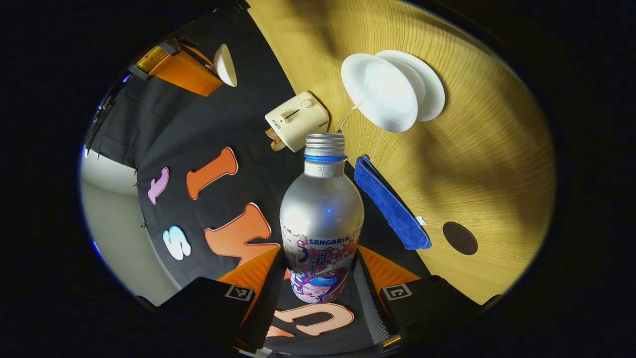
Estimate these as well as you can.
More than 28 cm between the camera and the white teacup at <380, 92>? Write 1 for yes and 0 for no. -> 0
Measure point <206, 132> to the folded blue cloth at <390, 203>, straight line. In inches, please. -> 32.3
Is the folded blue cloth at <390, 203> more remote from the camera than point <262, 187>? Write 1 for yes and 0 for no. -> 0
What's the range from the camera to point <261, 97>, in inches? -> 20.9
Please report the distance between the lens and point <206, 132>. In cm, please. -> 58.5
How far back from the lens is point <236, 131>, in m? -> 0.649
